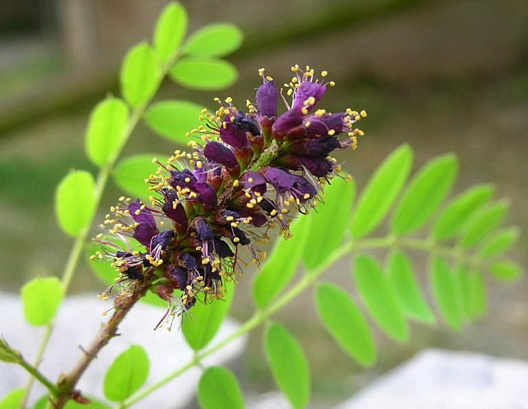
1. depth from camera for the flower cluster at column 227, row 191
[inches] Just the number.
6.3
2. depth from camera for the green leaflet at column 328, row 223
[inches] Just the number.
9.4
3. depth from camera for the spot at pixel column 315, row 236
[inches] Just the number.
9.5
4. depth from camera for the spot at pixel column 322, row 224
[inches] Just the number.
9.4
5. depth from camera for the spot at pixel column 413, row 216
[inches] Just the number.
10.6
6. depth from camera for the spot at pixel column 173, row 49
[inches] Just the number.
10.7
